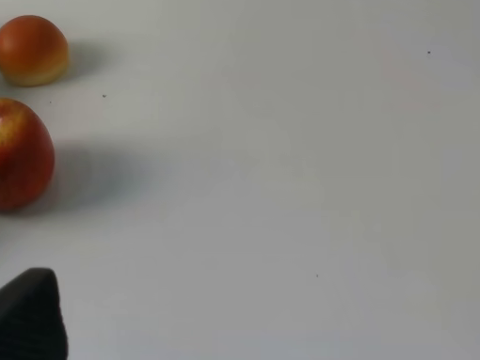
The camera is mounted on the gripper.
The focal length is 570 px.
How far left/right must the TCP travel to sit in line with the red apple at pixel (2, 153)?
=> Probably 18.6 centimeters left.
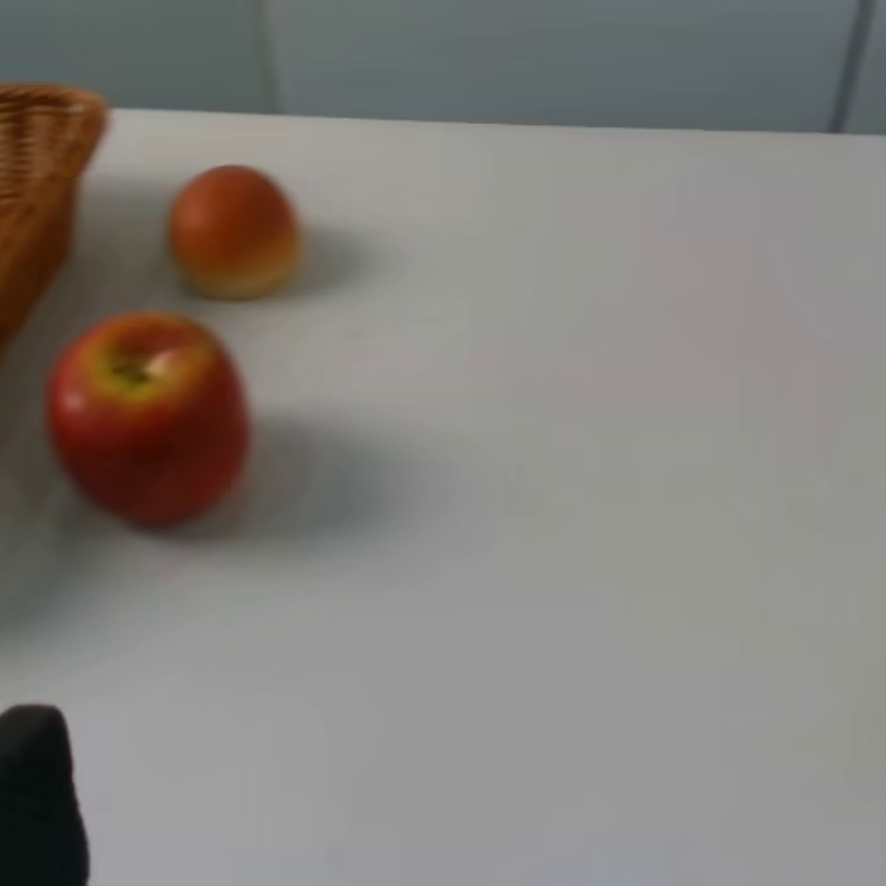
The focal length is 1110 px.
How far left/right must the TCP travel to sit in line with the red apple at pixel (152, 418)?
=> Probably 12.2 centimeters left.
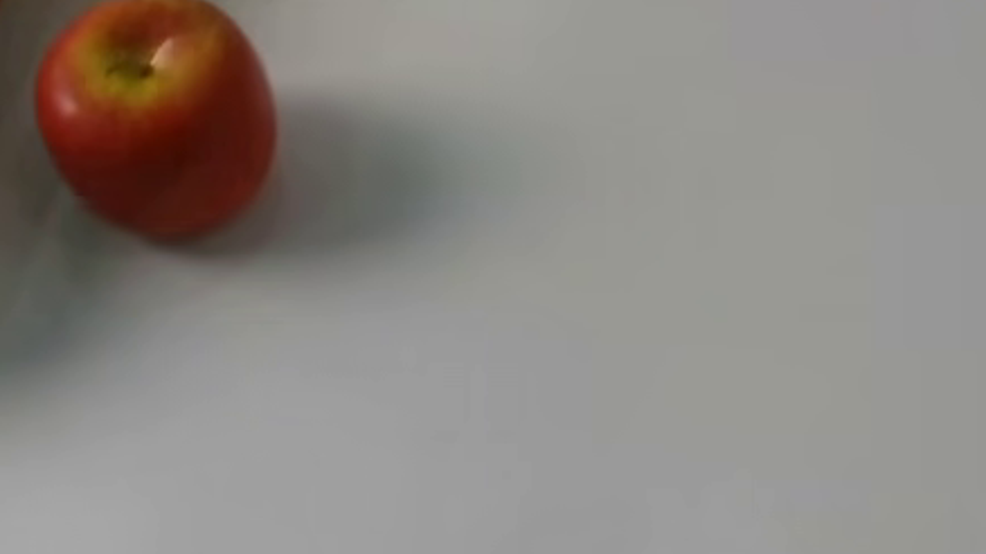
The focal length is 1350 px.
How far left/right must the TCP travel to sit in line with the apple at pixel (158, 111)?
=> Probably 9.2 centimeters left.
